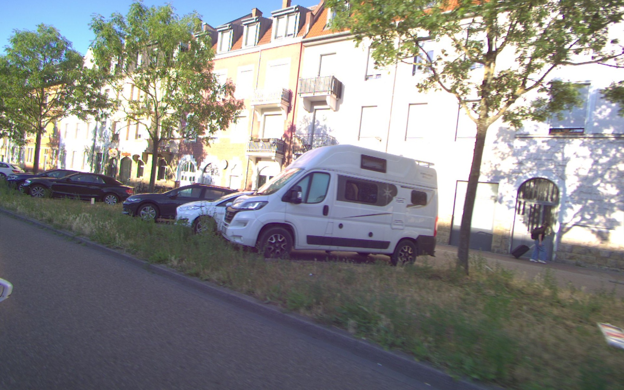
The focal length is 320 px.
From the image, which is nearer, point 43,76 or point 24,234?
point 24,234

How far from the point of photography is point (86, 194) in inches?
567

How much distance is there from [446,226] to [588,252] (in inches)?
208

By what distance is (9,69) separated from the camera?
728 inches

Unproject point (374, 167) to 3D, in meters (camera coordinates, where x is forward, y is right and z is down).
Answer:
(7.74, 1.48, -0.85)

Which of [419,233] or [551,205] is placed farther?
[551,205]

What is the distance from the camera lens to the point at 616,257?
39.7 feet

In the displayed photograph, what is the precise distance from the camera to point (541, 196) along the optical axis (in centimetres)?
1369

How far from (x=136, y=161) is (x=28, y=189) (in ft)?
55.8

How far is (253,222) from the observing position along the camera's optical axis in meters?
6.51

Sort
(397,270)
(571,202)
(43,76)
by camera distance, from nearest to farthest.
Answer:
(397,270) → (571,202) → (43,76)

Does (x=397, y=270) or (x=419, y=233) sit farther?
(x=419, y=233)

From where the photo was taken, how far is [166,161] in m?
27.2

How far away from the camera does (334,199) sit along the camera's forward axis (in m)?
7.14

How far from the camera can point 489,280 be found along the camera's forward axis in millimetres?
6622

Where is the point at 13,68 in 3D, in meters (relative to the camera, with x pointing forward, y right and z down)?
(18.22, -17.03, -7.38)

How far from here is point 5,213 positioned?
9.72 metres

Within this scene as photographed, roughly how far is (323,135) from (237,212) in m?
13.7

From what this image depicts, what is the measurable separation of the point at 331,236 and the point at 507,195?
1078 cm

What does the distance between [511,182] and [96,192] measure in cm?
1859

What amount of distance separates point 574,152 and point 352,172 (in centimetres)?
1124

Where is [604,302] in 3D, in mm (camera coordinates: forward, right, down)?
(5927, 5378, 1757)

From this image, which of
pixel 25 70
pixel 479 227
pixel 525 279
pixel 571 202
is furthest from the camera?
pixel 25 70
